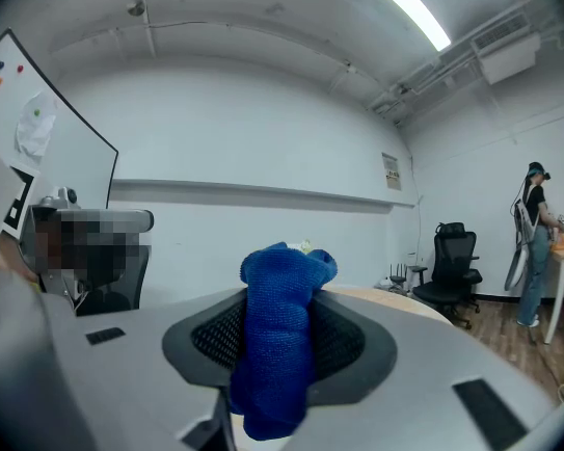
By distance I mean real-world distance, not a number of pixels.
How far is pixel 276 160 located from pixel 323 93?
133.2cm

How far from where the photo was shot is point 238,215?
1.35 meters

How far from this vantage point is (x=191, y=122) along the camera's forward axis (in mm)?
1085

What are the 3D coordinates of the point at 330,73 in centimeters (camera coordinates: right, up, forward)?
(63.3, 196.0, 144.1)

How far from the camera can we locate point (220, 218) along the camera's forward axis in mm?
1290

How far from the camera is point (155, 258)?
1.07 metres

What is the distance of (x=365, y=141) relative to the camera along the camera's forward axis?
179.1cm

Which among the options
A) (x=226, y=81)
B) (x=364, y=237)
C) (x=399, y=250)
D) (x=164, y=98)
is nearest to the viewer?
(x=164, y=98)

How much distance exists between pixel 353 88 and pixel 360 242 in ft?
7.19

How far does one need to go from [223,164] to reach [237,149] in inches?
7.38

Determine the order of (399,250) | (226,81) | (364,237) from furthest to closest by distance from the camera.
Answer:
(399,250) → (364,237) → (226,81)

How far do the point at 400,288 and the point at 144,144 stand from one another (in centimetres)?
310.9

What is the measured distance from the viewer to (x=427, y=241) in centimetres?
198.4

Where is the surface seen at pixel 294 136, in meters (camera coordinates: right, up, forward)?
(0.124, 0.889, 1.419)

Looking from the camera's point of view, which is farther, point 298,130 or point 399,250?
point 399,250

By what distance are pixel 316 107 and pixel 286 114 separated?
0.47 m

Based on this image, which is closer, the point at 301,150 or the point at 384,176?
the point at 301,150

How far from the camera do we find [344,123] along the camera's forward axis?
5.530 feet

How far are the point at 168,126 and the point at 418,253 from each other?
3699 millimetres

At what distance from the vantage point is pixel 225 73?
46.91 inches

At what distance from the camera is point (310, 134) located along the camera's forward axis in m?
1.48

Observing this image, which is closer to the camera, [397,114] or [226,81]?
[226,81]

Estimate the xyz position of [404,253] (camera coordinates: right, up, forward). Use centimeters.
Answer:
(189.5, -45.7, 204.8)
